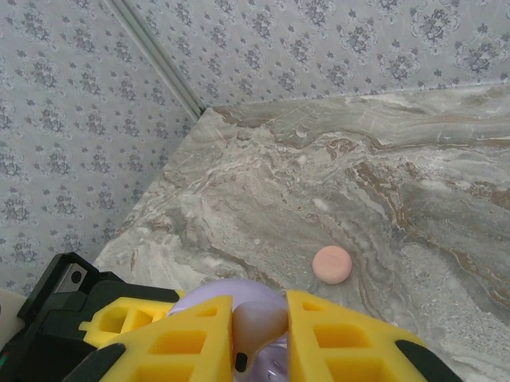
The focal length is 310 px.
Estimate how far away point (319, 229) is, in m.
0.451
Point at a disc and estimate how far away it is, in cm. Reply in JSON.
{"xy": [332, 264], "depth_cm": 38.8}
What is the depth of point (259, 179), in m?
0.575
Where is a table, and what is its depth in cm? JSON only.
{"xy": [382, 183], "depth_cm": 45.1}
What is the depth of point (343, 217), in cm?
44.5
